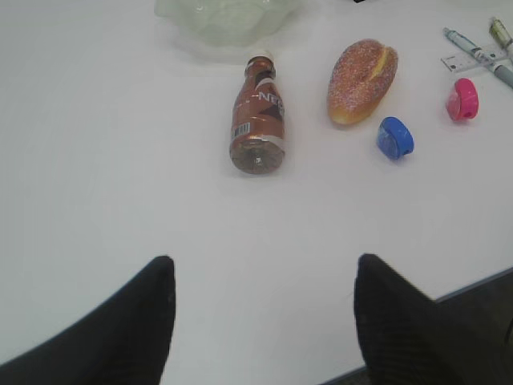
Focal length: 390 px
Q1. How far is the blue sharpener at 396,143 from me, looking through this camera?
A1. The camera is 39.0 cm from the blue sharpener at 396,143.

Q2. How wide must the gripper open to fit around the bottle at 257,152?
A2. Probably around 5.3 cm.

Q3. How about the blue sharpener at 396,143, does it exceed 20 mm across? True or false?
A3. true

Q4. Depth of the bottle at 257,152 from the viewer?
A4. Around 39.5 cm.

